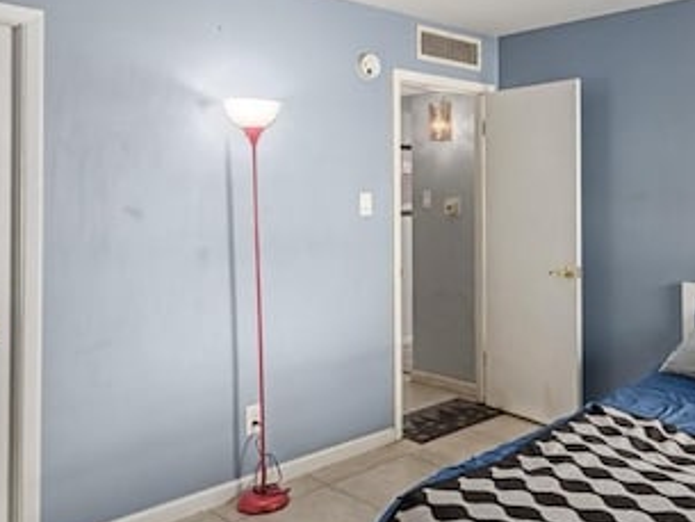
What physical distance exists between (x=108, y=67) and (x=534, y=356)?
284 centimetres

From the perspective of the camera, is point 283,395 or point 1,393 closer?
point 1,393

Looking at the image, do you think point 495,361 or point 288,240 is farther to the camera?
point 495,361

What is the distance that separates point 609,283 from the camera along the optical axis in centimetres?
382

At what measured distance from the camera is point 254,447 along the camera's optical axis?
3.44 m

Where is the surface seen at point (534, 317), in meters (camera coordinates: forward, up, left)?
(4.05, -0.35, -1.18)

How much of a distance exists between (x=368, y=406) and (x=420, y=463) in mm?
430

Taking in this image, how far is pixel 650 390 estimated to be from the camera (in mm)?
2710

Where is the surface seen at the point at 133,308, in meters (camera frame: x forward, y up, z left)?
(3.01, -0.18, 0.87)

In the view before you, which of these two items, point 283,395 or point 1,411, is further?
point 283,395

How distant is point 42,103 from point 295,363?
1.65 m

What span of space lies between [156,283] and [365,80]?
60.4 inches

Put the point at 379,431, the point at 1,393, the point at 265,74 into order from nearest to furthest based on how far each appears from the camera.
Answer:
1. the point at 1,393
2. the point at 265,74
3. the point at 379,431

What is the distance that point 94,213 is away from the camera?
288 centimetres

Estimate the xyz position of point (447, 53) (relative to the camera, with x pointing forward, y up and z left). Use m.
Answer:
(4.01, 1.31, -0.64)

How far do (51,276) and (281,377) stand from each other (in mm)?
1177

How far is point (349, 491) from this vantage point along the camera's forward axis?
3366 mm

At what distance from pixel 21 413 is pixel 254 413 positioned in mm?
992

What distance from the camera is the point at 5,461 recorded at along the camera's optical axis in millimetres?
2821

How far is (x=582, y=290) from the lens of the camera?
3.90m

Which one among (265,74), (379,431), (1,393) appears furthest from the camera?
(379,431)

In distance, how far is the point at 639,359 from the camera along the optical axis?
146 inches

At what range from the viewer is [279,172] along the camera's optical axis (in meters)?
3.39
